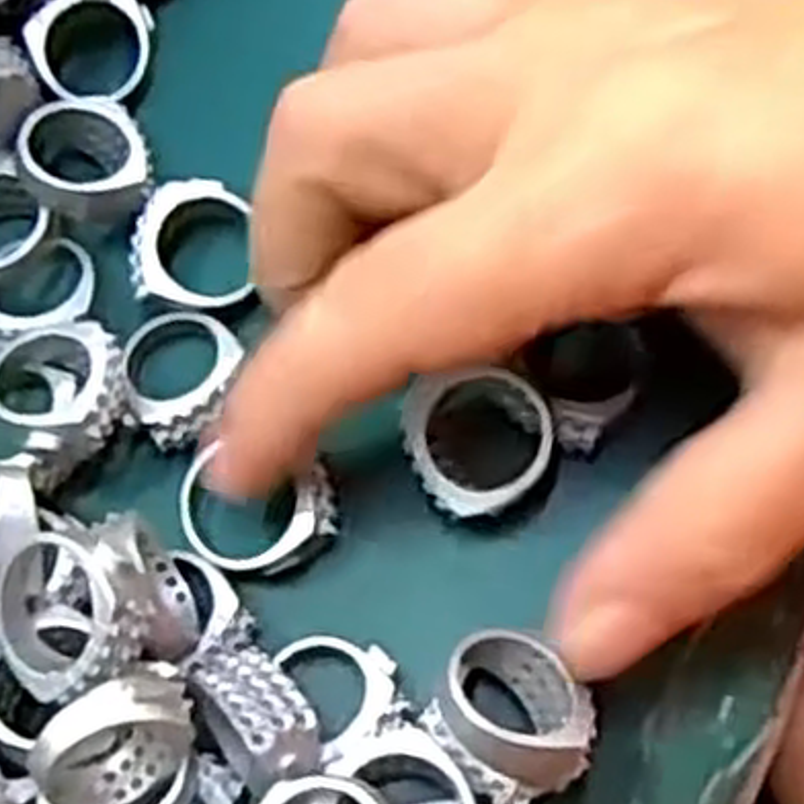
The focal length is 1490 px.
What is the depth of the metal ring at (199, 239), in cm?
25.9
